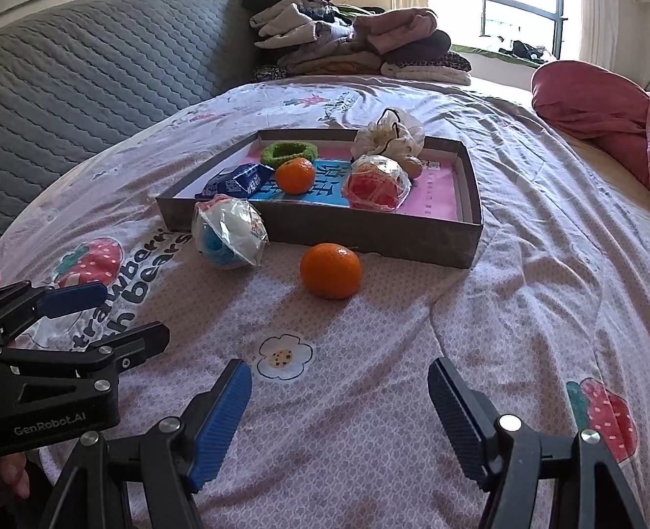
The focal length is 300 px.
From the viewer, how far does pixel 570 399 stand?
0.116 m

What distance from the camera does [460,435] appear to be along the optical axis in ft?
0.244

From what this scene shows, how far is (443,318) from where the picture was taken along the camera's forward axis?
173 mm

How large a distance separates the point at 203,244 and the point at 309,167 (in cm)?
14.3

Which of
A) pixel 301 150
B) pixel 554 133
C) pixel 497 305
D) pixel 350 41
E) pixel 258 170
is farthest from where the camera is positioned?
pixel 350 41

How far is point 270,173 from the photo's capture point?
0.323 m

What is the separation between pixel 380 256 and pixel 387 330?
71 millimetres

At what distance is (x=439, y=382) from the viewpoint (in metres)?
0.100

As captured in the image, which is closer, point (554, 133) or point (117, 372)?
point (117, 372)

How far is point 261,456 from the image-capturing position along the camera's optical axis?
0.121m

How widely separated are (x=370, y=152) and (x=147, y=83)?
0.897m

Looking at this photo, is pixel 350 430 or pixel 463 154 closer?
pixel 350 430

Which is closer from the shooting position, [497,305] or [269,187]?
[497,305]

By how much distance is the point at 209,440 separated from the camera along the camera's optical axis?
7.1 centimetres

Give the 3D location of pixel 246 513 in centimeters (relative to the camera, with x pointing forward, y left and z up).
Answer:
(9.8, 3.8, -11.1)

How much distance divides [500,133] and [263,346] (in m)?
0.543

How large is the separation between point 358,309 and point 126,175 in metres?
0.478

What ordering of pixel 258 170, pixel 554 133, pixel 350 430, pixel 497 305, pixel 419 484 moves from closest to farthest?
1. pixel 419 484
2. pixel 350 430
3. pixel 497 305
4. pixel 258 170
5. pixel 554 133

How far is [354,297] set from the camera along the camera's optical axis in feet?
0.624

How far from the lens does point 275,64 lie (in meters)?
1.228

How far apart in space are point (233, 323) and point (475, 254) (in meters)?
0.186

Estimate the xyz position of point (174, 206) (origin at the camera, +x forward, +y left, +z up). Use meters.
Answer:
(0.269, 0.149, 0.059)

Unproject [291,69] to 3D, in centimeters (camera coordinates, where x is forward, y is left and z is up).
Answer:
(120.7, 17.1, 92.4)
